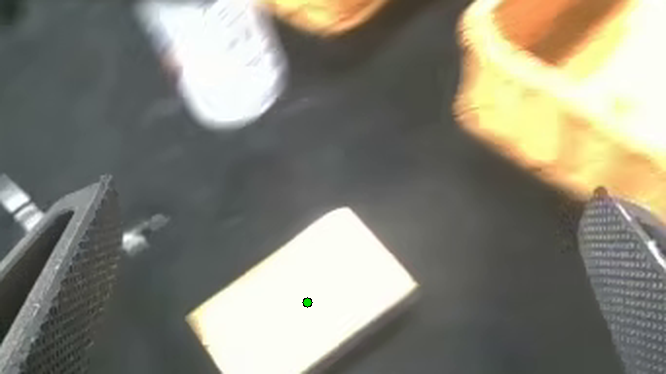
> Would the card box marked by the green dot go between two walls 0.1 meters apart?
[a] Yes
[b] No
a
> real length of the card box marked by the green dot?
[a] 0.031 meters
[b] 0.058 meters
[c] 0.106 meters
c
